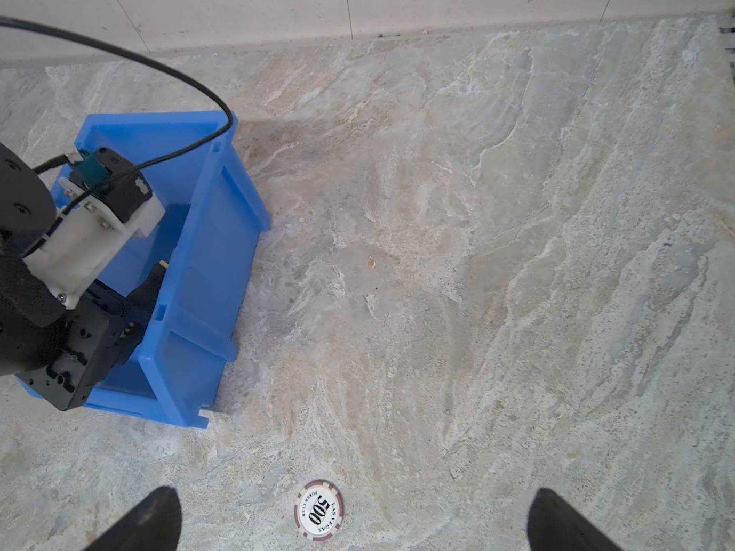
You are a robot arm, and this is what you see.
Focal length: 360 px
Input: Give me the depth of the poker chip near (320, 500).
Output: 28.8 cm.
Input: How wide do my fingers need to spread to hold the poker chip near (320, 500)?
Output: 4.1 cm.
